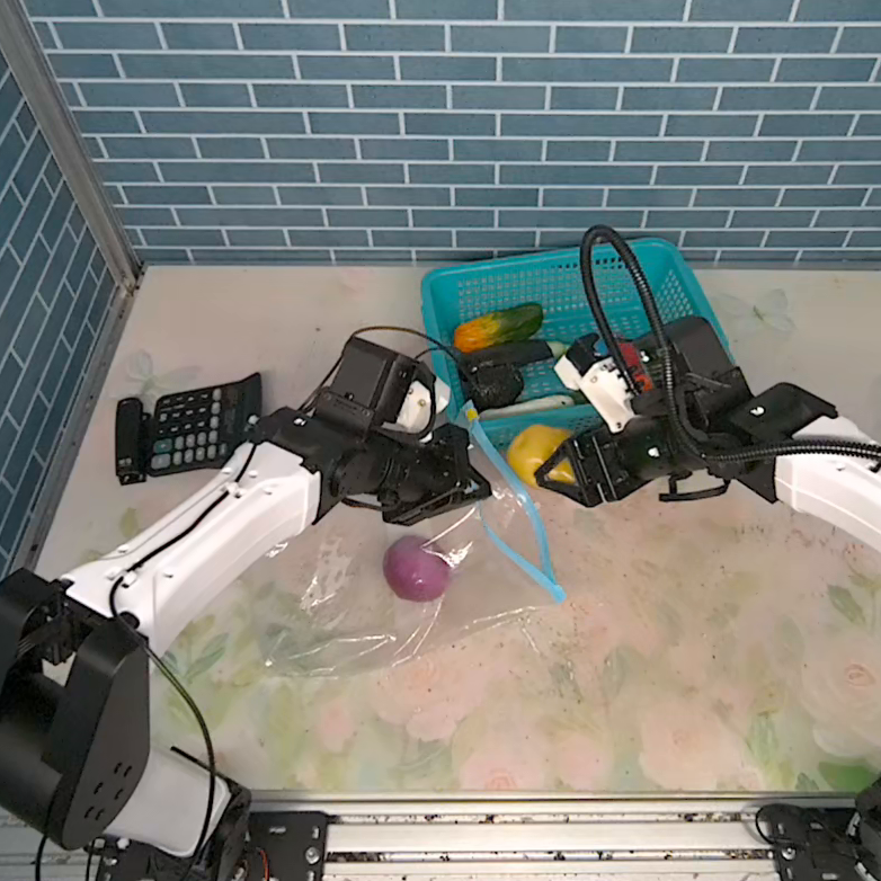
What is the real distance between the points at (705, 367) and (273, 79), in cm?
66.7
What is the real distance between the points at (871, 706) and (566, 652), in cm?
31.1
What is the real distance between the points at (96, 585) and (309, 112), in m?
0.74
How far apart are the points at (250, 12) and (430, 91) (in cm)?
22.8
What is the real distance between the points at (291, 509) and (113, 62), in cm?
70.4
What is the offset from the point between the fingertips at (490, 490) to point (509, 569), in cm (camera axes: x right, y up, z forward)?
1.9, -7.5, -1.8
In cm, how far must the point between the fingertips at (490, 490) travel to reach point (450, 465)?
10.6
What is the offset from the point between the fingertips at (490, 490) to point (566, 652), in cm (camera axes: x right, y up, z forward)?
8.0, -17.8, 3.9
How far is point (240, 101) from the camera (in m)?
1.05
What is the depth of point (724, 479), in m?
0.63
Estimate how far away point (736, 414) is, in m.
0.63
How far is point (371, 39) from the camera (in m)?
0.99
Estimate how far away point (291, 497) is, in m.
0.57
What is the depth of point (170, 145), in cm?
110.6
